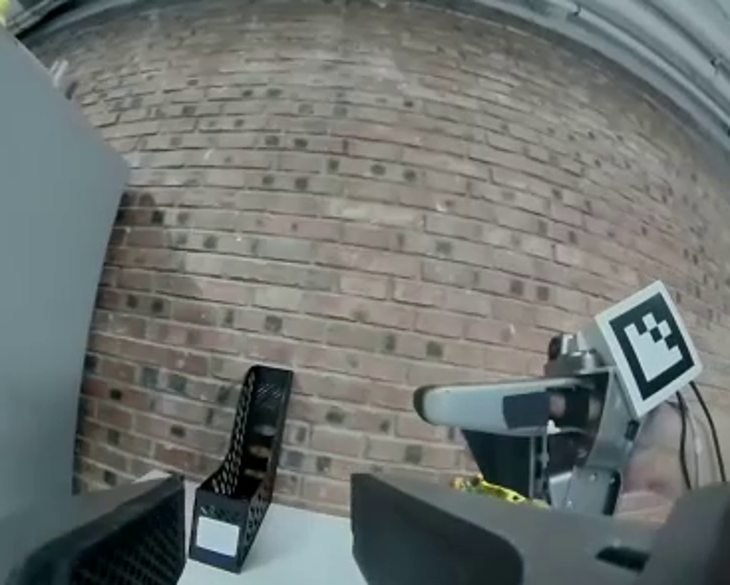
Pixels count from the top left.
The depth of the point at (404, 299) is 0.70 m.
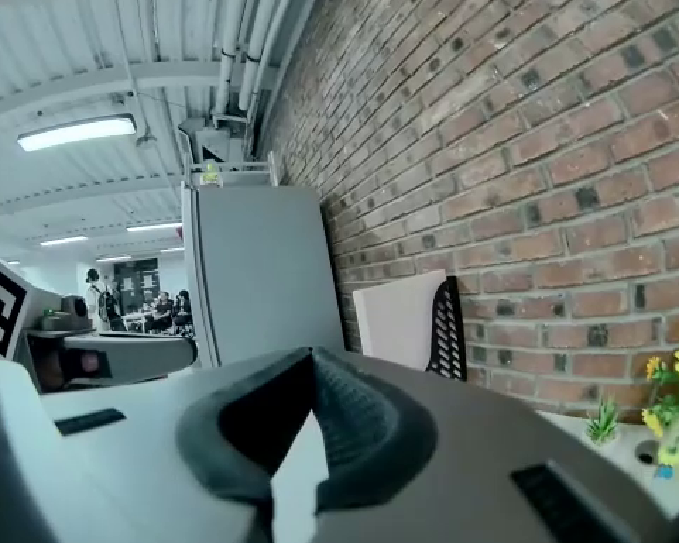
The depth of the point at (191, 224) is 0.60 m.
